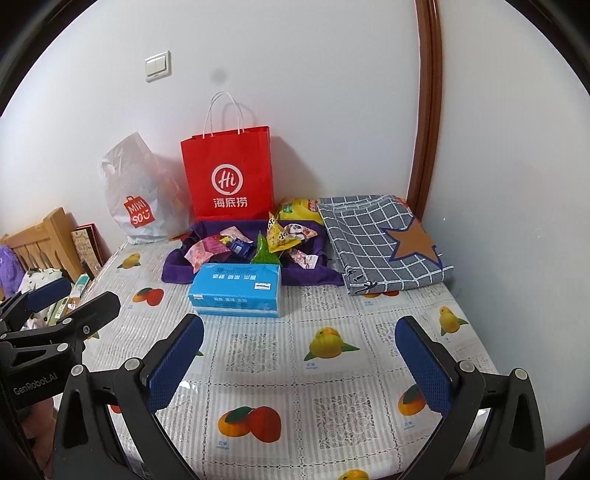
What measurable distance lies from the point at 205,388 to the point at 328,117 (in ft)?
2.23

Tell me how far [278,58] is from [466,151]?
1.828 feet

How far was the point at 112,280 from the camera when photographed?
0.43 meters

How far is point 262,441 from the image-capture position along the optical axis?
8.10 inches

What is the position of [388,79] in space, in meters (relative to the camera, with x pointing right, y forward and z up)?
(0.259, 0.481, 0.497)

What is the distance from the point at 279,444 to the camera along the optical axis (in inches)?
8.01

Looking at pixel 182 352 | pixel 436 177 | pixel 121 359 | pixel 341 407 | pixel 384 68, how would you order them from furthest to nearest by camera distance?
pixel 436 177
pixel 384 68
pixel 121 359
pixel 341 407
pixel 182 352

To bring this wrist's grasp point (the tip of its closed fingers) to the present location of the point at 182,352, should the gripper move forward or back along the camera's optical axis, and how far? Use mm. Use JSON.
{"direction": "back", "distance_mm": 47}

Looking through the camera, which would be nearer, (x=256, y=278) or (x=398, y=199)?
(x=256, y=278)

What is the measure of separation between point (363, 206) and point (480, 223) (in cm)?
33.1

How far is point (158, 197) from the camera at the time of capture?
0.50m

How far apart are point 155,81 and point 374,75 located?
0.65m

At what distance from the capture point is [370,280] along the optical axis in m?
0.40

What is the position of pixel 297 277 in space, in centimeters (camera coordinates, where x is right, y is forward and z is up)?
(-0.4, 43.4, -5.0)

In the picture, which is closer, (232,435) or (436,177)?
(232,435)

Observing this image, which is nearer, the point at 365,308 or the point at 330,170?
the point at 365,308

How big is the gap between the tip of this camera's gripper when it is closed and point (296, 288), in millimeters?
311

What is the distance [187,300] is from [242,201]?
0.29m

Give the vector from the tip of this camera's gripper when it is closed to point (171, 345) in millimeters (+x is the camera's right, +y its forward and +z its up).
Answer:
(-53, -53, -2)

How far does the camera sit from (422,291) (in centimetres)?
42.1

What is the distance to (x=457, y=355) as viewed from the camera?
0.29 metres

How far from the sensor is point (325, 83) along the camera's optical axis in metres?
0.50

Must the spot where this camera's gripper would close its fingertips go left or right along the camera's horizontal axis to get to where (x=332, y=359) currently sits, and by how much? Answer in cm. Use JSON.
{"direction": "right", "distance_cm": 4.8}

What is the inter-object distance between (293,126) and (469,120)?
0.48m

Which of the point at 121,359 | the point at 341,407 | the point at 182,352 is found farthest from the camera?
the point at 121,359

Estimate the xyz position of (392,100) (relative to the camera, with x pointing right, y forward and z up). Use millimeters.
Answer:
(275, 523, 442)

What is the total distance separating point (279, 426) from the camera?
0.22 meters
